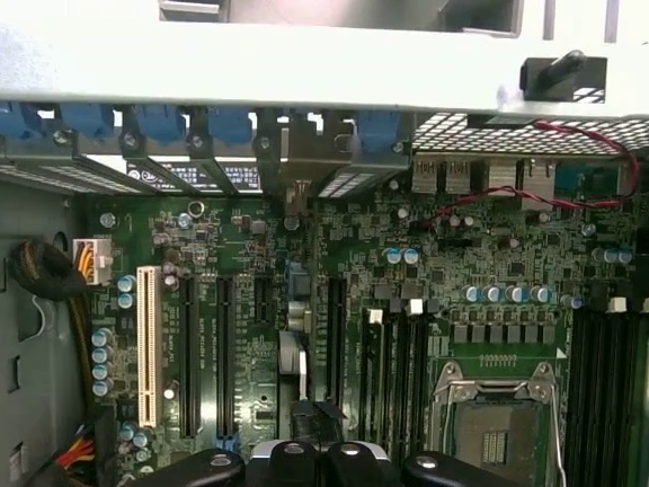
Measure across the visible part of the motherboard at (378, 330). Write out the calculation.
Actual span ≈ 27.3 cm
Edges: (92, 322), (571, 337)
Span in pixels = √((571 − 92)² + (337 − 322)²) = 479 px
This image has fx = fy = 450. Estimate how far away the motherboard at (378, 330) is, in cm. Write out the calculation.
Depth = focal length × actual span / span in pixels = 450 × 27.3 / 479 = 25.6 cm
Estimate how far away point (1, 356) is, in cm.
17.8
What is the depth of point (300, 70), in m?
0.093
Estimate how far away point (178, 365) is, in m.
0.246
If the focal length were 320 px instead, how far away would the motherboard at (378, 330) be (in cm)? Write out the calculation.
Depth = focal length × actual span / span in pixels = 320 × 27.3 / 479 = 18.2 cm
